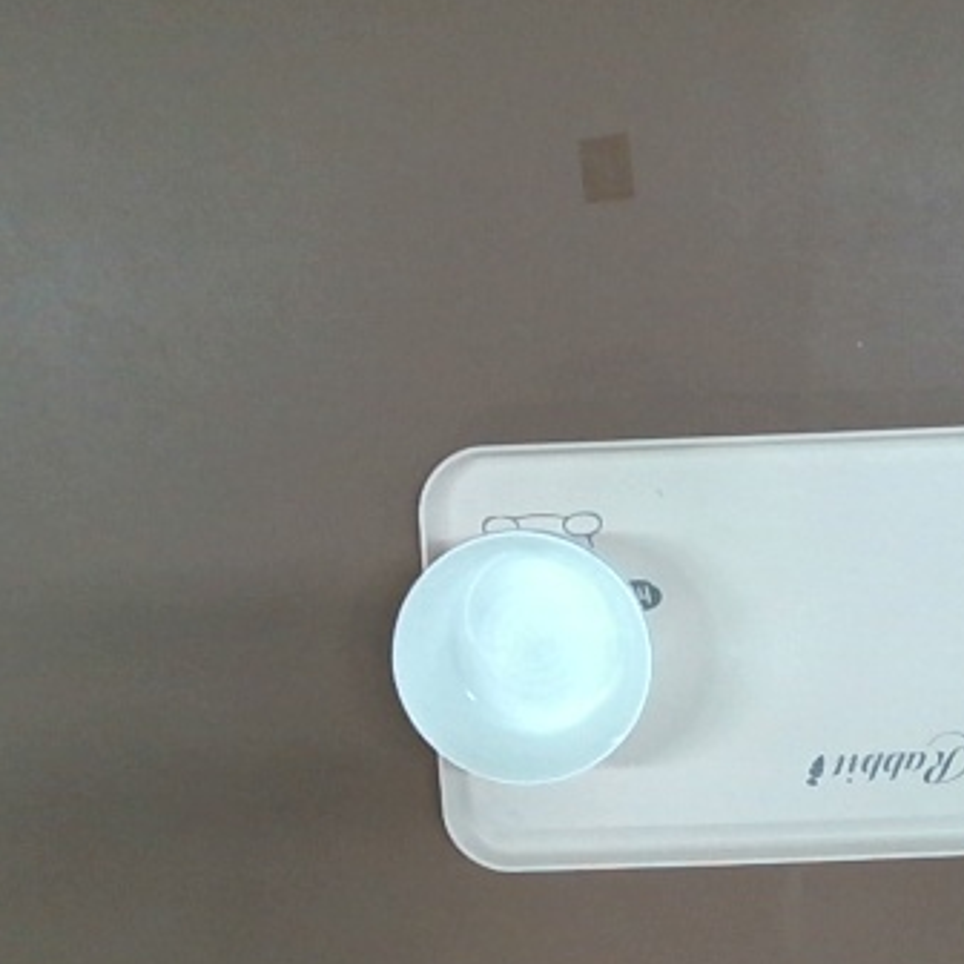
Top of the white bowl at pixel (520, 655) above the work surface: 0.049 m.
